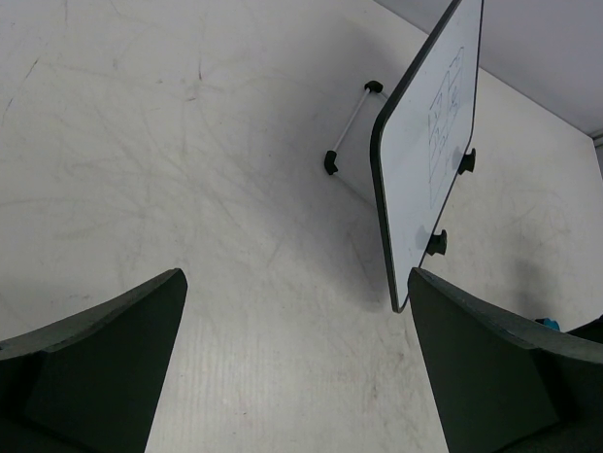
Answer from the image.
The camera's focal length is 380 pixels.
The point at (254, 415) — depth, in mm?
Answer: 287 mm.
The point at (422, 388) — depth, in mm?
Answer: 383 mm.
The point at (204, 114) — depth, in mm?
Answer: 340 mm.
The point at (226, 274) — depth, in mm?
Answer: 308 mm.
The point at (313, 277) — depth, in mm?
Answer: 351 mm.
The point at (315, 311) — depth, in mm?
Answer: 342 mm.
